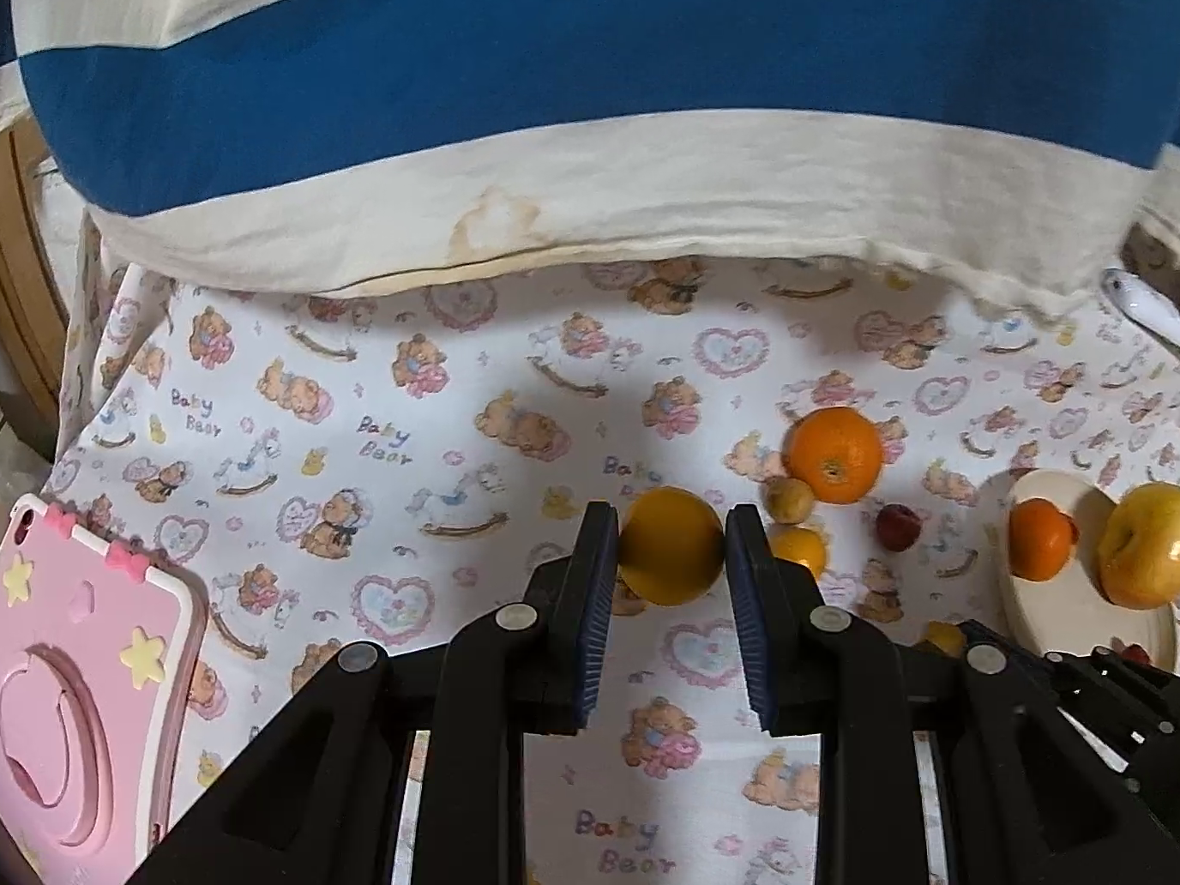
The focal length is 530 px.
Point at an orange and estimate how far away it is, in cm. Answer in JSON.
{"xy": [832, 446], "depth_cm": 25.1}
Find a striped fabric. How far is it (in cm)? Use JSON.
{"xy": [379, 47], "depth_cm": 11.2}
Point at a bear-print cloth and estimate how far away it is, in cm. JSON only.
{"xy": [351, 469], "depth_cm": 22.2}
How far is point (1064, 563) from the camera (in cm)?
22.8
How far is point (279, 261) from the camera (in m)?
0.131
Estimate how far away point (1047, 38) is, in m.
0.085
